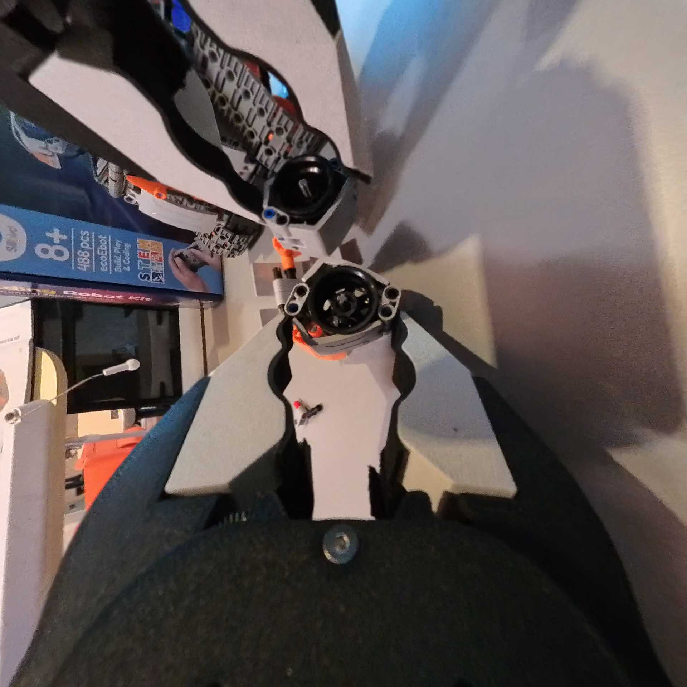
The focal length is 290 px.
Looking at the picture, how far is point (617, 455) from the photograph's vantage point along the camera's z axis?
89mm

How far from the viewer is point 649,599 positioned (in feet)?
0.277

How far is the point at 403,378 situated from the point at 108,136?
132 millimetres

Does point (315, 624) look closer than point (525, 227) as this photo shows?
Yes

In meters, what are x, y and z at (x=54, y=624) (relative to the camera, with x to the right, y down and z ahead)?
(-0.044, 0.043, 0.044)

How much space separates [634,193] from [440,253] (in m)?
0.064

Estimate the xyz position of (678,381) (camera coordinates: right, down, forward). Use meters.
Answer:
(0.093, 0.011, 0.080)

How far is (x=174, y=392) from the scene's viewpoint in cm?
132.9

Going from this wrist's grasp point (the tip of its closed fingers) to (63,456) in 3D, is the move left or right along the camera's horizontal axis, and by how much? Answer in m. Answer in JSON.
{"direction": "left", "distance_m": 0.244}

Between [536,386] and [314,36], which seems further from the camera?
[536,386]

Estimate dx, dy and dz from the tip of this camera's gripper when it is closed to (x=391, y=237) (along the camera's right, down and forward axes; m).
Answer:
(0.026, -0.043, 0.006)

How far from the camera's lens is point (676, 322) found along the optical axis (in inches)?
3.15

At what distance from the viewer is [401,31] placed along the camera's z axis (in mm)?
150

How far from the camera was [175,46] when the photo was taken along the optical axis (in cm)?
10.8

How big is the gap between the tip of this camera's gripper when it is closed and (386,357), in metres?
0.035

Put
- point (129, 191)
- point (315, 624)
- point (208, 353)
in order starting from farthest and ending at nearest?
point (208, 353)
point (129, 191)
point (315, 624)

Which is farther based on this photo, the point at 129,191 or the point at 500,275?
the point at 129,191

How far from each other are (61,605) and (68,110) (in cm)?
13.0

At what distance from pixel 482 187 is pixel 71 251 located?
1.153 feet

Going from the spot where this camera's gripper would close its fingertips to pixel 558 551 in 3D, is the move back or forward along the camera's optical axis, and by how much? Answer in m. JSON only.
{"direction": "back", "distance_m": 0.100}

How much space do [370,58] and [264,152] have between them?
8.2 cm

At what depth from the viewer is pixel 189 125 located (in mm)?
120

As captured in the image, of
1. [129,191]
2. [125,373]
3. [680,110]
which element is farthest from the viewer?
[125,373]

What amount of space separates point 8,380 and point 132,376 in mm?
1131

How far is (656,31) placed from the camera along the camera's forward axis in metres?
0.082

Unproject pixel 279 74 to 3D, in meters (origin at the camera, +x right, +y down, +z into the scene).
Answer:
(-0.020, -0.084, 0.090)

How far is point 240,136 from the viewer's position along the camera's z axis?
0.189m
